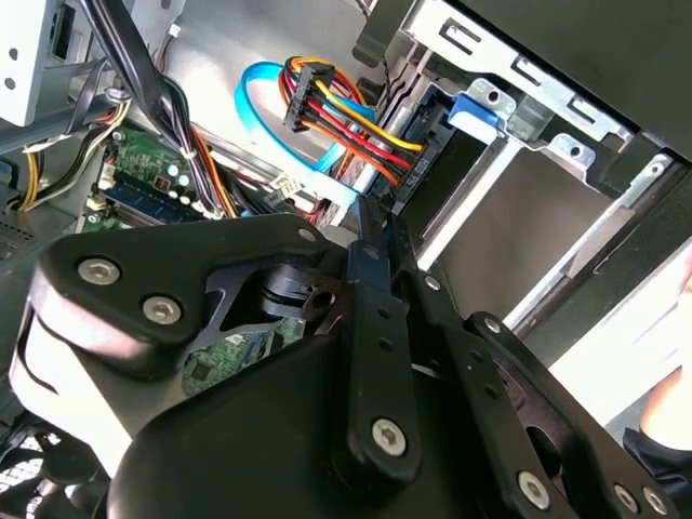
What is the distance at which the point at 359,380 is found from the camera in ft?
0.23

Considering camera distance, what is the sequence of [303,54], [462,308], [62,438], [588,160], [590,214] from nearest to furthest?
1. [588,160]
2. [590,214]
3. [462,308]
4. [303,54]
5. [62,438]

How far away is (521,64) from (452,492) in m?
0.12

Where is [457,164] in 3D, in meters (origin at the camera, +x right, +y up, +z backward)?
(0.042, 0.034, -0.159)

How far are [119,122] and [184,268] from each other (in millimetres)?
249

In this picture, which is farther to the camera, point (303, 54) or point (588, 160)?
point (303, 54)

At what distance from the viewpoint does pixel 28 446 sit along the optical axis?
0.33 meters

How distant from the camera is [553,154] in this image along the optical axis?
15.9 cm

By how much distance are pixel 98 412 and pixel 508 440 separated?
0.218 feet

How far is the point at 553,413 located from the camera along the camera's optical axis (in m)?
0.10

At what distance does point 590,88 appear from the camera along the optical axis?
0.12 m

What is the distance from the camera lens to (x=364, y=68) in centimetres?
28.0

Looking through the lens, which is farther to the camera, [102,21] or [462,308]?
[462,308]

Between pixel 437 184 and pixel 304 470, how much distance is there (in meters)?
0.12

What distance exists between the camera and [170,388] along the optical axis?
7.0 cm

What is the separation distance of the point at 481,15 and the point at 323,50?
0.18m

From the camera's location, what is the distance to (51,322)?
0.220 feet

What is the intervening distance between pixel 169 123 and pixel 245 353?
221 millimetres

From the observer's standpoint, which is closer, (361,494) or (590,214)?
(361,494)

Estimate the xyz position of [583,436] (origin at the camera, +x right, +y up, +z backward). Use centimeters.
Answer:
(5.0, -3.7, -8.8)

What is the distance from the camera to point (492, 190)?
29.1 cm

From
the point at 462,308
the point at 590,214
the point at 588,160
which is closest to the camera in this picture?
the point at 588,160

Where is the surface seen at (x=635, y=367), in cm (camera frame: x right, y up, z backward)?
(27.2, -10.3, -39.6)
